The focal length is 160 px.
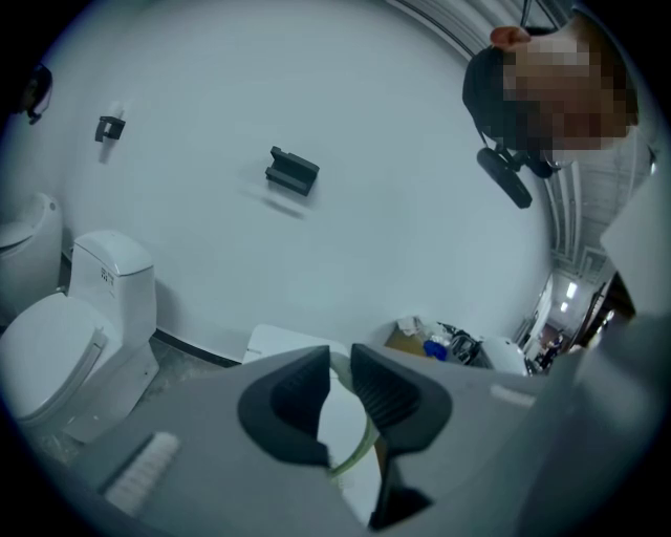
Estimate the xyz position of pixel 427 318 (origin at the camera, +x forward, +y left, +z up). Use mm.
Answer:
(895, -548, -319)

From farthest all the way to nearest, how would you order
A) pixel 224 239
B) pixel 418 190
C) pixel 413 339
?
pixel 413 339, pixel 418 190, pixel 224 239

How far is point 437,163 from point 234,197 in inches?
36.17

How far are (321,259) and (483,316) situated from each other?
1.479m

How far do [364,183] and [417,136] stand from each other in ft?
1.203

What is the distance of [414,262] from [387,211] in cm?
29.7

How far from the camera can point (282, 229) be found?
23.21 inches

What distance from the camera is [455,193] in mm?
675

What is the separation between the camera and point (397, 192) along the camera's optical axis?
24.65 inches

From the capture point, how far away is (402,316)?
84.9cm

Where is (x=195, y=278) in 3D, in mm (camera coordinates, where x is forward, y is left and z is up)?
(563, 652, -48)

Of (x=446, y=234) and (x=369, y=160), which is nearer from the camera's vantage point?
(x=369, y=160)

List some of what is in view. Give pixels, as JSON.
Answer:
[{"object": "green handle", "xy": [364, 446]}]

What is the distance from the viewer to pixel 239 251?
1.895 ft

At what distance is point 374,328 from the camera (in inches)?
33.09

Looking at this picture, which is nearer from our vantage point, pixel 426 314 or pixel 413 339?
pixel 413 339

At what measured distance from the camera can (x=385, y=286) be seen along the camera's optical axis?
0.762 metres

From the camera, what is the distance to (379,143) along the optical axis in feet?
1.786
